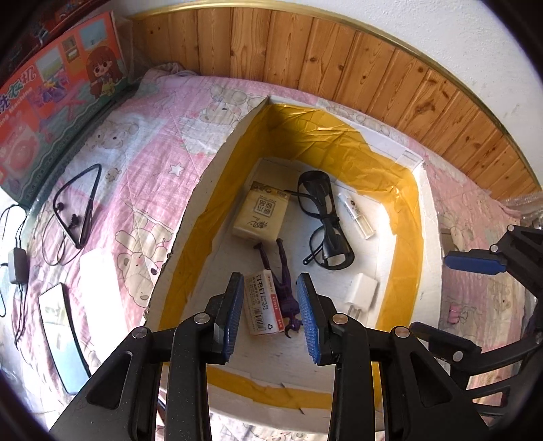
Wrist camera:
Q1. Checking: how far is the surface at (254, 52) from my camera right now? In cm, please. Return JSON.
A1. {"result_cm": 36.6}

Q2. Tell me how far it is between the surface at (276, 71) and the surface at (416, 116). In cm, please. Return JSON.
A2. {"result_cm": 37.1}

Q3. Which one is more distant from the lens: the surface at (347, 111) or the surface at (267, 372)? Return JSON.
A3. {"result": "surface at (347, 111)"}

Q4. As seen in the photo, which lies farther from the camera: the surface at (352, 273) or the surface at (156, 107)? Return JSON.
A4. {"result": "surface at (156, 107)"}

